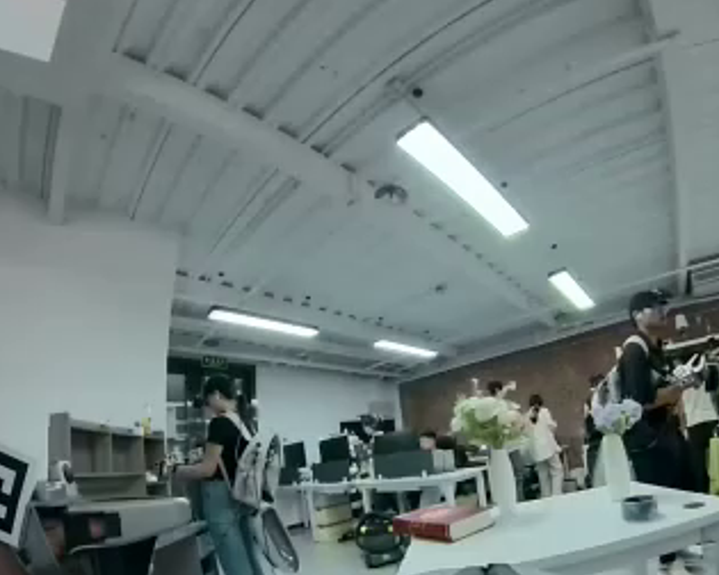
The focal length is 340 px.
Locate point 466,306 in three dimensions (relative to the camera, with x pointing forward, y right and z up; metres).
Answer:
(4.555, 1.410, -0.223)

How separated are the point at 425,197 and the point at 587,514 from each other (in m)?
2.508

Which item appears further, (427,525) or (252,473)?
(252,473)

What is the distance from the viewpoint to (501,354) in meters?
4.652

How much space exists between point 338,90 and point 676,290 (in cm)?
461.2

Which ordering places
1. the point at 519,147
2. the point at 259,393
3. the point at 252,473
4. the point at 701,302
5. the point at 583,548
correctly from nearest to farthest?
the point at 583,548 < the point at 252,473 < the point at 519,147 < the point at 701,302 < the point at 259,393

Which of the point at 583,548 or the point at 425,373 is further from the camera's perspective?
the point at 425,373

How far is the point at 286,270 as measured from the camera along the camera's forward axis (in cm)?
368.1

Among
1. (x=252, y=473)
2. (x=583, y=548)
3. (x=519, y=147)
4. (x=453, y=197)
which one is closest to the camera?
(x=583, y=548)

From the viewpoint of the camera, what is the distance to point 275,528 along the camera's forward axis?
187.9 cm

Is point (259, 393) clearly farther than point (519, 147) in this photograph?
Yes

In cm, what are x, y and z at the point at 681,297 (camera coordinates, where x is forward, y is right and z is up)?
(337.4, 415.8, 17.2)

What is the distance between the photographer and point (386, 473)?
2984 millimetres

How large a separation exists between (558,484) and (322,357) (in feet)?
12.342

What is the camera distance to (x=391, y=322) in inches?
196.68

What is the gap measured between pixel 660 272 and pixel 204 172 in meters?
4.898

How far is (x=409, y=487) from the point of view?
8.794ft

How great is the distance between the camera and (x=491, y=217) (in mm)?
2315

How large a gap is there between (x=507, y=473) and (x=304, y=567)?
9.729ft

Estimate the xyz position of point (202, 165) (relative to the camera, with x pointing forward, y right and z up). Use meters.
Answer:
(2.443, -1.055, 0.825)

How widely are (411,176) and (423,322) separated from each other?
9.270 ft

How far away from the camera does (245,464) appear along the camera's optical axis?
1.840 metres

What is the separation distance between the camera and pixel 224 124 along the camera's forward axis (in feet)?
6.546
